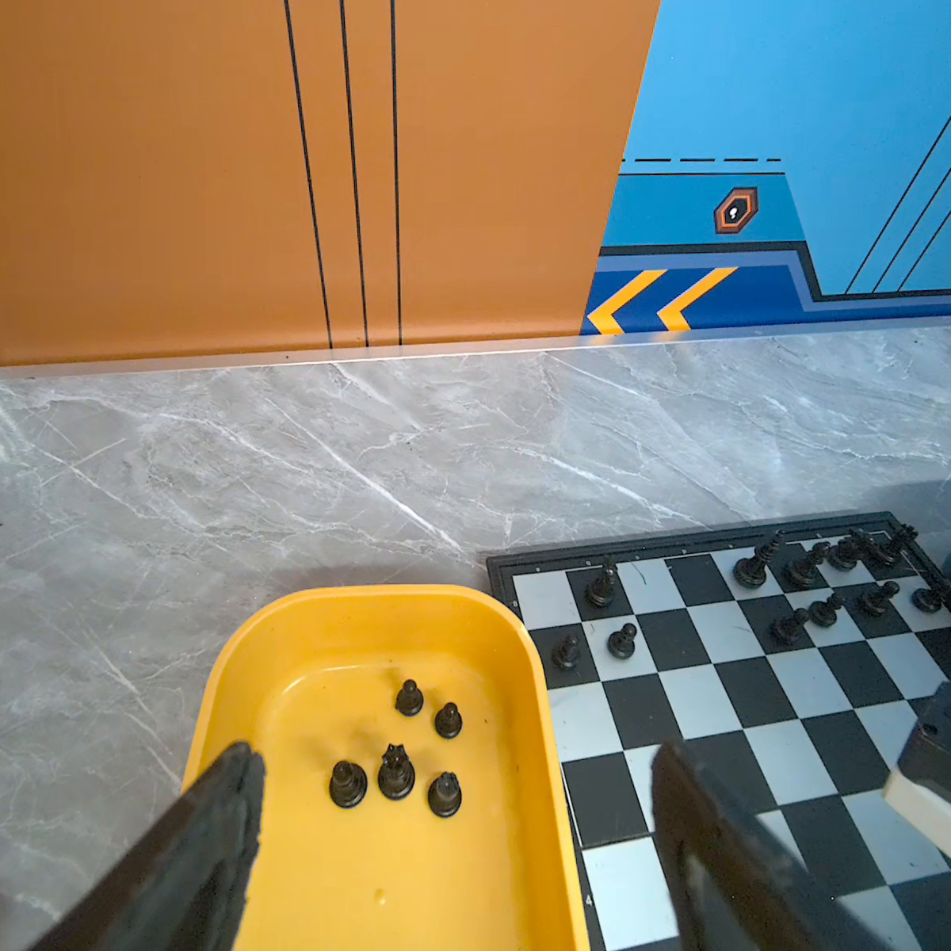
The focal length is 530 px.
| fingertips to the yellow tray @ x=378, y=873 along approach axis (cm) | 9 |
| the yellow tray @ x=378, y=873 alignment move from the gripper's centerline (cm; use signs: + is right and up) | [-4, -20] |
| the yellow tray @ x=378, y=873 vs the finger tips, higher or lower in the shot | lower |
